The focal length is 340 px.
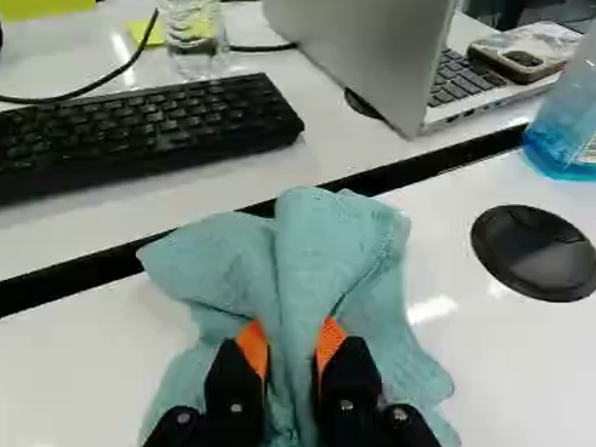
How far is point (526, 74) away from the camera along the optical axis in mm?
367

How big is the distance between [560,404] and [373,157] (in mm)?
227

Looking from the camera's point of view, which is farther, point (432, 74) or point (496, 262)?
point (432, 74)

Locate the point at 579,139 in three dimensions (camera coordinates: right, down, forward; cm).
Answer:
(22.1, -6.5, 28.0)

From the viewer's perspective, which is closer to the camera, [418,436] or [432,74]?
[418,436]

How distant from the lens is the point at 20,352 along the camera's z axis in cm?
19.8

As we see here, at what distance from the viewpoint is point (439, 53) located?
0.885 ft

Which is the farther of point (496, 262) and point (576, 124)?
point (576, 124)

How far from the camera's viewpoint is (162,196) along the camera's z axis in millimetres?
284

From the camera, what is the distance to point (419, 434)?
4.19 inches

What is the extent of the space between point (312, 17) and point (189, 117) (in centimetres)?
18.7

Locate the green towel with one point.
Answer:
[352, 234]

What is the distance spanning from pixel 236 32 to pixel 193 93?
0.650ft

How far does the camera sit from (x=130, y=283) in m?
0.233

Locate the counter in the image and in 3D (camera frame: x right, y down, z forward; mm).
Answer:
[595,413], at (168, 107, 179)

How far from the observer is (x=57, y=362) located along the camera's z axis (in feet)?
0.637

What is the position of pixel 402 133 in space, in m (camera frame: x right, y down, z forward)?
(0.100, -0.085, 0.343)

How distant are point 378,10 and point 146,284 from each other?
285 millimetres

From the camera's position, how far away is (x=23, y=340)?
8.00 inches
